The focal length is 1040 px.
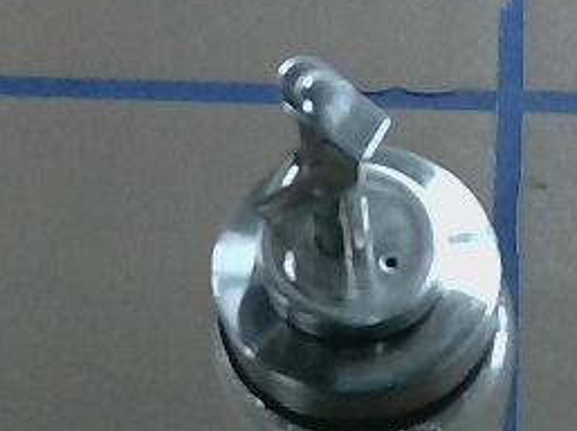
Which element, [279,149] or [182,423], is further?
[279,149]

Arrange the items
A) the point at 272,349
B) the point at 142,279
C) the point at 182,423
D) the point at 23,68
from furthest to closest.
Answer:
1. the point at 23,68
2. the point at 142,279
3. the point at 182,423
4. the point at 272,349

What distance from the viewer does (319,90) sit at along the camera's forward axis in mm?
147

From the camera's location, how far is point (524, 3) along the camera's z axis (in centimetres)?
42.0

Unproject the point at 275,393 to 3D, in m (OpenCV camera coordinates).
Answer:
(-0.002, 0.031, 0.178)

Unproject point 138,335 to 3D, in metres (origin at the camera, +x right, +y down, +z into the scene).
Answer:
(-0.052, 0.042, 0.361)

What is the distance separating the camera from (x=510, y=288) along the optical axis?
0.355 m

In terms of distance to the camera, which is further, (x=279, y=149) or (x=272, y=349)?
(x=279, y=149)

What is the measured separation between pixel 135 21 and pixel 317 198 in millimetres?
291

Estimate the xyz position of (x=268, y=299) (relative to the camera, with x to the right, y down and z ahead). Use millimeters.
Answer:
(-3, 14, 175)

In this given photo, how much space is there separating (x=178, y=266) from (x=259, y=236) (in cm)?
20.0

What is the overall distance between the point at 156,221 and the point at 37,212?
4.6 centimetres

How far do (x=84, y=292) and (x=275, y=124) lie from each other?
9.7 cm

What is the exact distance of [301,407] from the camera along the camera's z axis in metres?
0.178

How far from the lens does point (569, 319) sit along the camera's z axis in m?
0.348

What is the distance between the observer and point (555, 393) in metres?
0.335

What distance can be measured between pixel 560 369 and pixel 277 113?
0.477ft

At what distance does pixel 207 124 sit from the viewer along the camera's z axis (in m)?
0.405

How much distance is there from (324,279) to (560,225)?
217mm

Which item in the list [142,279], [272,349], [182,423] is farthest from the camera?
[142,279]

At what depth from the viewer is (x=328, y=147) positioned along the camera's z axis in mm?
147

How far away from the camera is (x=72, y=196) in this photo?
0.394 meters
